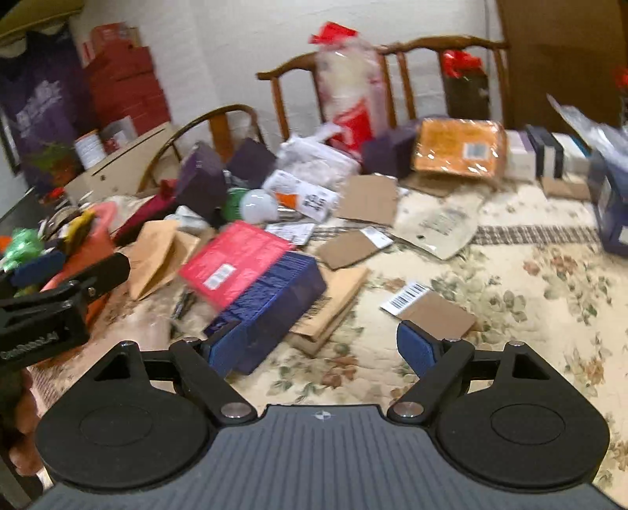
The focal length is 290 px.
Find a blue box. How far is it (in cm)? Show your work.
Location: (275, 301)
Endpoints: (243, 293), (285, 334)
Size in the image = √((285 − 243)² + (334 − 293)²) = 59 px
Actual size ≈ 4.7 cm
Distance = focal length × actual size / size in the image = 290 × 4.7 / 59 = 23.1 cm
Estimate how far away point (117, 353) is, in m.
0.071
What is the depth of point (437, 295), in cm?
22.0
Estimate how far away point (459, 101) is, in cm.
33.9
